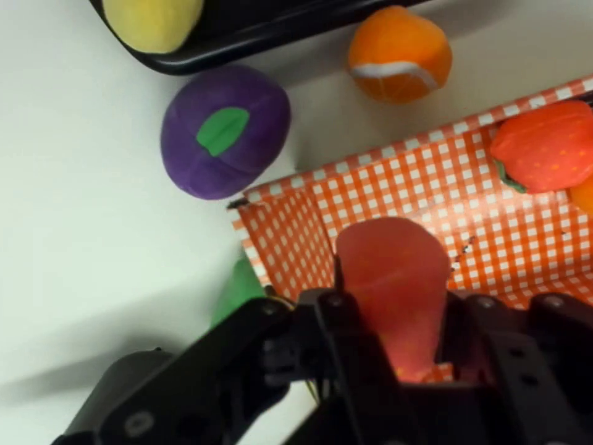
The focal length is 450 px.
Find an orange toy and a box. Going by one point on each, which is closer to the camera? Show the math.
Orange toy: at (399, 51), depth ~ 22.9 cm
Box: at (528, 248), depth ~ 31.4 cm
Comparison: 22.9 < 31.4
Closer to the camera: orange toy
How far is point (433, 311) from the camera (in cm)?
12.6
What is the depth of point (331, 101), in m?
0.291
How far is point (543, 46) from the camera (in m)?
0.272
